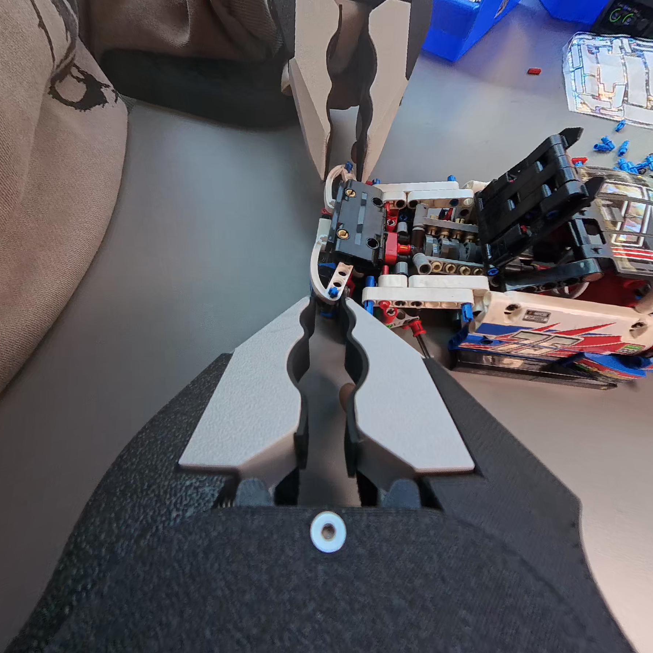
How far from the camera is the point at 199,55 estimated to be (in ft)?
0.837

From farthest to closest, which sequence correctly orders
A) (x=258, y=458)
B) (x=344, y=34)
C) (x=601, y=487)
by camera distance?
(x=344, y=34)
(x=601, y=487)
(x=258, y=458)

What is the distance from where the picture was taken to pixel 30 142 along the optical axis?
0.522ft

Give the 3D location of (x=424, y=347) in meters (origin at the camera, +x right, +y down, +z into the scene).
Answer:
(0.060, 0.013, 0.177)

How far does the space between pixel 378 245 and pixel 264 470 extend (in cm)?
12.4

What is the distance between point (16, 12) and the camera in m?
0.145

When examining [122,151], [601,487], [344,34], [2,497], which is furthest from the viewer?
[122,151]

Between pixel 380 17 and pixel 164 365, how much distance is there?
0.232m

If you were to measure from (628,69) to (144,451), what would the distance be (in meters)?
0.581

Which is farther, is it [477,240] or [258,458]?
[477,240]

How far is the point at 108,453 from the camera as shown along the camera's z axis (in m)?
0.140

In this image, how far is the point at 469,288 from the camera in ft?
0.471

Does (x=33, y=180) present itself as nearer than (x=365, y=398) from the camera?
No

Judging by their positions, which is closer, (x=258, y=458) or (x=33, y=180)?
(x=258, y=458)

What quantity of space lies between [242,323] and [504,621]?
161 mm

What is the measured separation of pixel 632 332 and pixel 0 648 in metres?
0.300

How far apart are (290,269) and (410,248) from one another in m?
0.077

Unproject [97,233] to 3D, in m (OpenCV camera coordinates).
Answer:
(-0.147, -0.060, 0.191)

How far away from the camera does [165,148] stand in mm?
238

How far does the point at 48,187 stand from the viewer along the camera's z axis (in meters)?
0.172

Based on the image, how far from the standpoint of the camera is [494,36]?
38.5cm

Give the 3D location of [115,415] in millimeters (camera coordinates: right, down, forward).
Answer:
(-105, 45, 148)

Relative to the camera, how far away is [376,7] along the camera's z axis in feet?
0.585
